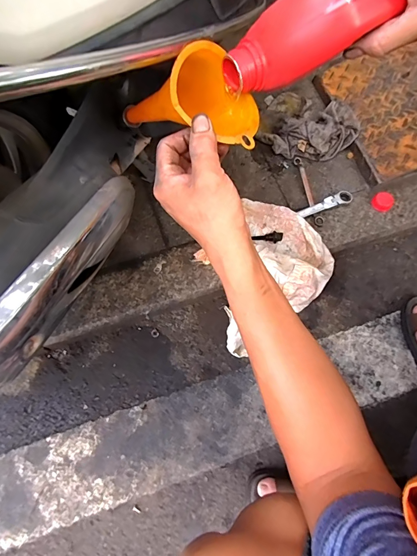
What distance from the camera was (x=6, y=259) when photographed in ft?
1.110

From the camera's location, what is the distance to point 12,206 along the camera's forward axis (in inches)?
14.68

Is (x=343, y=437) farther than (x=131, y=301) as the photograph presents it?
No

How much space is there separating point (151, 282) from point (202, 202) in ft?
1.417

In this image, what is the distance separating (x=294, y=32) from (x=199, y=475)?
2.176ft

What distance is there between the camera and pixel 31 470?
597mm

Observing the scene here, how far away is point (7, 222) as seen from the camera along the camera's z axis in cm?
36.1

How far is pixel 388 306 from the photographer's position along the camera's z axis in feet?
2.380

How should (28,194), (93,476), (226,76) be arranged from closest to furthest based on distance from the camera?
(226,76) < (28,194) < (93,476)

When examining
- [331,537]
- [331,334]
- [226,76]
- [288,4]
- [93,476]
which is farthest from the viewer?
[331,334]

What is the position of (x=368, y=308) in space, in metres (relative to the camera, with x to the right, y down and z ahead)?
(0.356, 0.068, 0.727)

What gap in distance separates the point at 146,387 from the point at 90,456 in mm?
155

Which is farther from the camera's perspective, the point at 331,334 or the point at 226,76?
the point at 331,334

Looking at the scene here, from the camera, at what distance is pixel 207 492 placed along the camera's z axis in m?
0.591

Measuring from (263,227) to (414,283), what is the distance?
370 millimetres

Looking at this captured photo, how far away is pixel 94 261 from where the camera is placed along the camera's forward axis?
1.324 ft

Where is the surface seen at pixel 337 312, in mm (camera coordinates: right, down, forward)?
(286, 77, 724)

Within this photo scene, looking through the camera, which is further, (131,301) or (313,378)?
(131,301)

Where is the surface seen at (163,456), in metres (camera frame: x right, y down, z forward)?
(-0.084, 0.334, 0.612)

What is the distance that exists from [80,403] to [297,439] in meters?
0.494

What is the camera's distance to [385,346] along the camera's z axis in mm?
692

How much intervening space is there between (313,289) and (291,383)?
0.420 m

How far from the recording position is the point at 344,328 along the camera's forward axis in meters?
0.709
